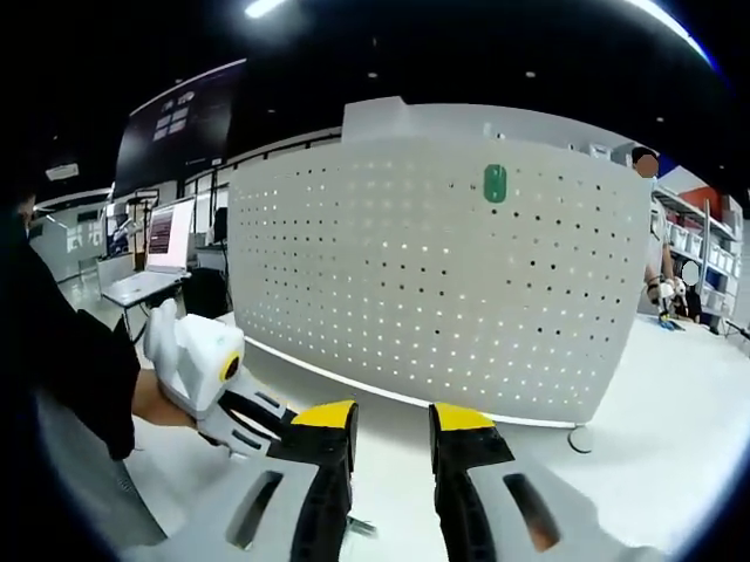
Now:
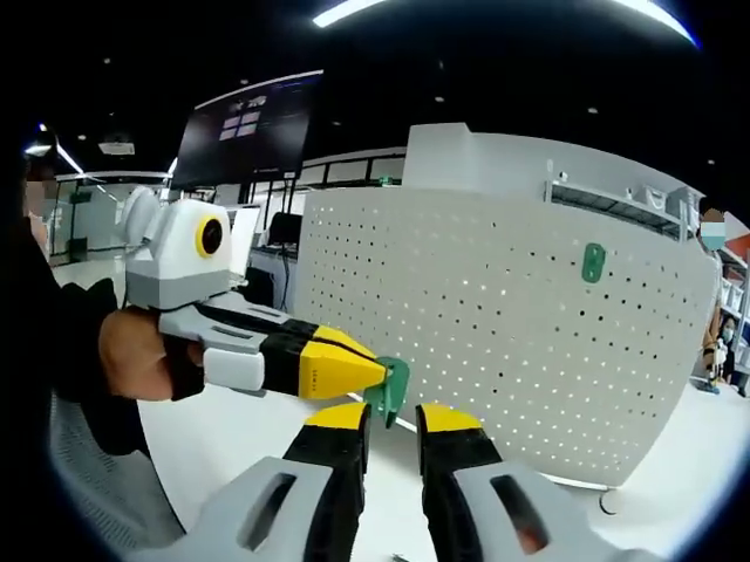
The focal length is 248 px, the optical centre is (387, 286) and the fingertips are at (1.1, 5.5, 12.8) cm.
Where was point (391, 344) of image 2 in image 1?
[342, 321]
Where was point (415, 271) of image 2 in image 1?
[353, 238]
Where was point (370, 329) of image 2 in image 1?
[318, 309]
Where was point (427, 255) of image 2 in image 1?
[360, 217]
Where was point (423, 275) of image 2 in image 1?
[362, 243]
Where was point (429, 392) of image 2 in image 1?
[386, 364]
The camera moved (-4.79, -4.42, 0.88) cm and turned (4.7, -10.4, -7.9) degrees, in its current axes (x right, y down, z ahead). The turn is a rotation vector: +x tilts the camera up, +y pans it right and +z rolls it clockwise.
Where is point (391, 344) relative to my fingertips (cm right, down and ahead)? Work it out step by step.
In image 1: (342, 321)
Lens distortion: too large to triangulate
Depth by eye: about 36.9 cm
Right of the camera: about 0.6 cm
Down from the camera: about 8.9 cm
From the fingertips = (right, down, depth) - fingertips = (0.6, 8.9, 36.9) - (1.1, 5.5, 12.8) = (-0.5, 3.4, 24.1) cm
Between the fingers? no
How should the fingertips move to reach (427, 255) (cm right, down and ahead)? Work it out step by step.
In image 1: (360, 217)
Lens distortion: too large to triangulate
Depth by eye: about 32.5 cm
Right of the camera = (x - centre x) * depth / focal length = (427 - 387) * 32.5 / 248 = 5.2 cm
Down from the camera = (y - centre y) * depth / focal length = (255 - 286) * 32.5 / 248 = -4.1 cm
From the fingertips = (right, down, depth) - fingertips = (5.2, -4.1, 32.5) - (1.1, 5.5, 12.8) = (4.1, -9.6, 19.7) cm
Between the fingers? no
